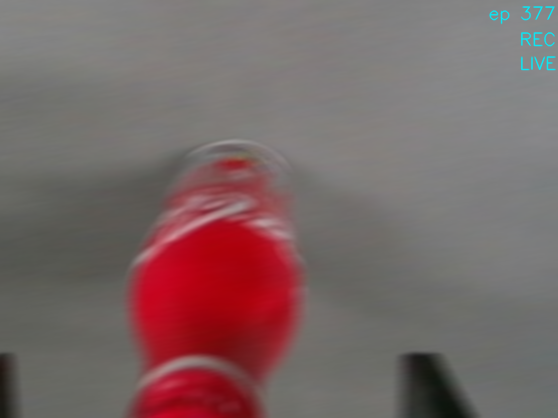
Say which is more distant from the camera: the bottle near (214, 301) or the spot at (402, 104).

The spot at (402, 104).

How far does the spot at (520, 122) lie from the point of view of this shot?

30.9 centimeters.

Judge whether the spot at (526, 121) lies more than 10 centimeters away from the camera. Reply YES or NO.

YES.

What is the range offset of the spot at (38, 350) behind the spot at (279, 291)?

14.2 centimeters.

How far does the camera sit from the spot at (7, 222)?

31.0 centimeters.

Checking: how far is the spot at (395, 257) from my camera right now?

32.6 centimeters.

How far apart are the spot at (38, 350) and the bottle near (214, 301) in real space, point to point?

19.5 centimeters.

